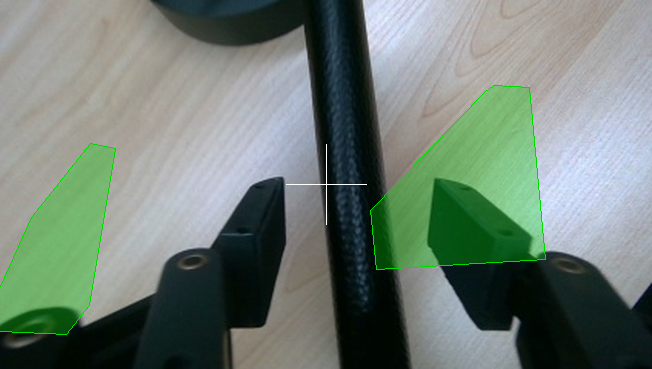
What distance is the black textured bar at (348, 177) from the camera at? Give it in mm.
The black textured bar at (348, 177) sits 88 millimeters from the camera.

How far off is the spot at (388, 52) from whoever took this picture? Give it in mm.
The spot at (388, 52) sits 204 millimeters from the camera.

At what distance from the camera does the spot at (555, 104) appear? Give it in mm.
Along the camera's viewing axis, the spot at (555, 104) is 185 millimeters out.

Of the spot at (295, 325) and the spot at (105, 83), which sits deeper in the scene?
In terms of distance to the camera, between the spot at (295, 325) and the spot at (105, 83) the larger belongs to the spot at (105, 83).

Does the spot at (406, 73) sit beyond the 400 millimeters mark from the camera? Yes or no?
No.

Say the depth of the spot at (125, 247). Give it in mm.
The spot at (125, 247) has a depth from the camera of 211 millimeters.

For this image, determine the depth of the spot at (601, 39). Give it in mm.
The picture puts the spot at (601, 39) at a depth of 186 millimeters.

